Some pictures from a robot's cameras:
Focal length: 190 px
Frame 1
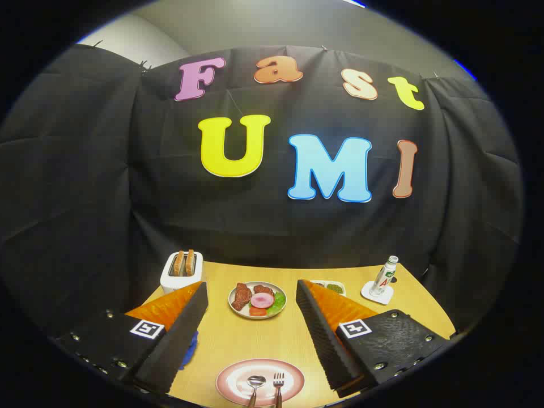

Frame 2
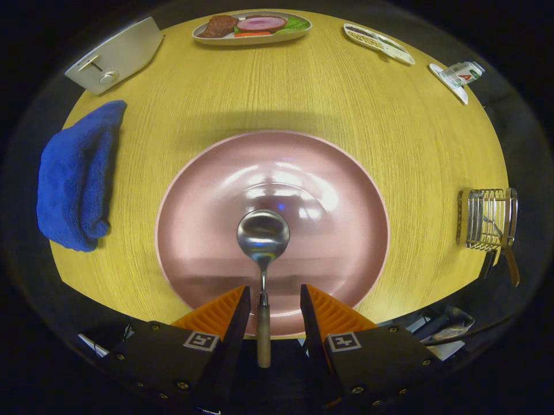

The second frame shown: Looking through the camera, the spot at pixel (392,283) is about 183 mm away.
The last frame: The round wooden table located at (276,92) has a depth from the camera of 173 mm.
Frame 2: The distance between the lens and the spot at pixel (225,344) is 65 mm.
